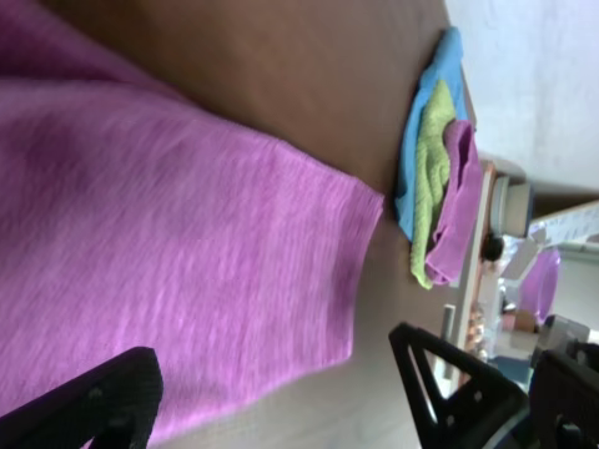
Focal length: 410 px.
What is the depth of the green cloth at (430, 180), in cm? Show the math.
Real size ≈ 26.9 cm
Opposite edges: (420, 284), (441, 80)
Size in the image = √((441 - 420)² + (284 - 80)²) = 205 px
Distance = focal length × real size / size in the image = 410 × 26.9 / 205 = 53.8 cm
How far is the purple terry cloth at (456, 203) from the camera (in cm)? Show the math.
Real size ≈ 23.1 cm
Opposite edges: (445, 283), (469, 122)
Size in the image = √((469 - 445)² + (283 - 122)²) = 163 px
Distance = focal length × real size / size in the image = 410 × 23.1 / 163 = 58.1 cm
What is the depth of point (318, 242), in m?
0.304
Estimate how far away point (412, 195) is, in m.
0.484
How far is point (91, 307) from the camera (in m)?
0.155
